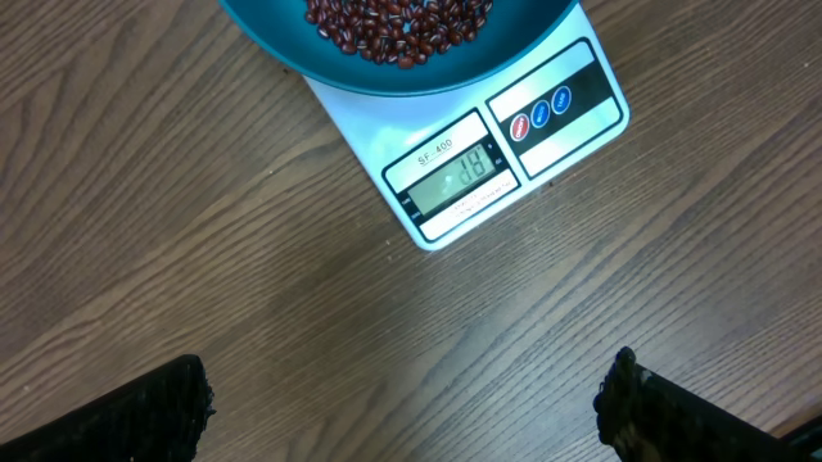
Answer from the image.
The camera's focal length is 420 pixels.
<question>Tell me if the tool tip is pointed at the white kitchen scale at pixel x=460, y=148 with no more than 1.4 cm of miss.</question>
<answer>no</answer>
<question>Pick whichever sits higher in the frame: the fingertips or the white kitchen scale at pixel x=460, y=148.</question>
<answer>the white kitchen scale at pixel x=460, y=148</answer>
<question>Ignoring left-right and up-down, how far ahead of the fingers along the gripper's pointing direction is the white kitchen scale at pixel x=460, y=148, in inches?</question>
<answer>6.9 in</answer>
